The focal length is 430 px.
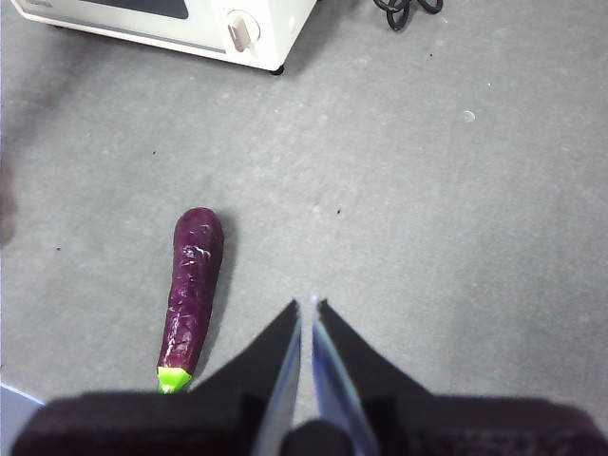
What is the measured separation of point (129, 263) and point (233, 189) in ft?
0.40

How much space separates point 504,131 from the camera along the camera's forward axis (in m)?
0.45

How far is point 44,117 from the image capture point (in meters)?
0.50

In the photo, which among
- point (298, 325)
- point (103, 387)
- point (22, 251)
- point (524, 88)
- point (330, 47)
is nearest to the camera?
point (298, 325)

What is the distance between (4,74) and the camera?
54.2 cm

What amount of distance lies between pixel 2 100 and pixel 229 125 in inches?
11.47

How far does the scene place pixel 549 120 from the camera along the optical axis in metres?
0.45

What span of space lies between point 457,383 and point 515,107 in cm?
29.5

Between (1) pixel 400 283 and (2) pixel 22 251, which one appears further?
(2) pixel 22 251

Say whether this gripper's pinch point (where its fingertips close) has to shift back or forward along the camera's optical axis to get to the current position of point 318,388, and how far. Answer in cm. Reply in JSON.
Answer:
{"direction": "back", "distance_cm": 2.1}

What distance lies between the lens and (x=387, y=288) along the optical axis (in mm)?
378

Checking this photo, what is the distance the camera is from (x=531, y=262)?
0.38 metres

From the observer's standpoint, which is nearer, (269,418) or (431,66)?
(269,418)

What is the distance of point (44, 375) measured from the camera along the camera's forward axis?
0.36 m

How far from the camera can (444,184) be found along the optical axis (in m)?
0.42

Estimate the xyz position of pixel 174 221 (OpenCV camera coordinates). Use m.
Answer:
(-0.136, -0.005, 0.426)

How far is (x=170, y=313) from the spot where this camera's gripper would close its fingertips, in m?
0.24

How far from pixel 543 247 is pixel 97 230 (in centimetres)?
42.2

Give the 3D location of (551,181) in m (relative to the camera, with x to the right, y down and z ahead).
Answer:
(0.230, -0.043, 0.414)

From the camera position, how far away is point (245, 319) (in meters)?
0.37

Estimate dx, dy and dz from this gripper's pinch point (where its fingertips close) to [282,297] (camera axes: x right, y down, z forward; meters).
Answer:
(-0.026, 0.038, 0.248)

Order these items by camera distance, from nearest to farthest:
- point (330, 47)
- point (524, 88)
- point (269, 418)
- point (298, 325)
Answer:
point (269, 418) → point (298, 325) → point (524, 88) → point (330, 47)

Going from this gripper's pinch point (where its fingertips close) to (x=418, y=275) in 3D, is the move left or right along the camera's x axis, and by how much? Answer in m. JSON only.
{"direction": "right", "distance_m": 0.095}

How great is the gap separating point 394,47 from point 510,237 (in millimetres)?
268

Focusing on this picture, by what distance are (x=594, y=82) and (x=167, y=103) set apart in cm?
47.6

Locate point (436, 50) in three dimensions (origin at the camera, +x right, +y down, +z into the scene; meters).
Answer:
(0.147, -0.207, 0.507)

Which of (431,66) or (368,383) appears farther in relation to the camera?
(431,66)
